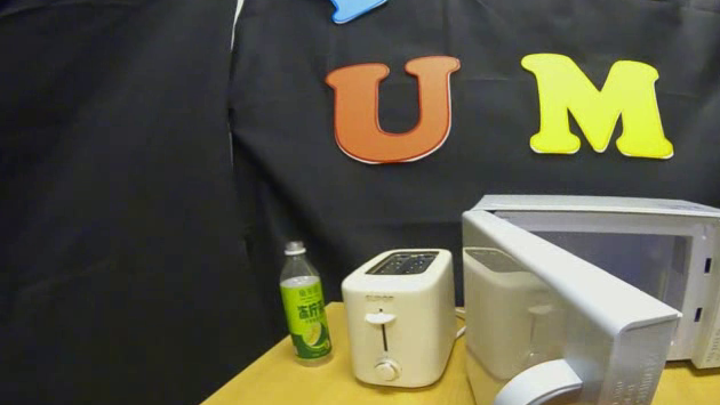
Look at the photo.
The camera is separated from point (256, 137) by 82.9 cm.
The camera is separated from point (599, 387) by 8.5 cm.
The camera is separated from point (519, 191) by 70.0 cm.
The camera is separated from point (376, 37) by 81.3 cm.
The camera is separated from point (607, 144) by 64.4 cm.
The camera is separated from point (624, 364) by 8.2 cm.
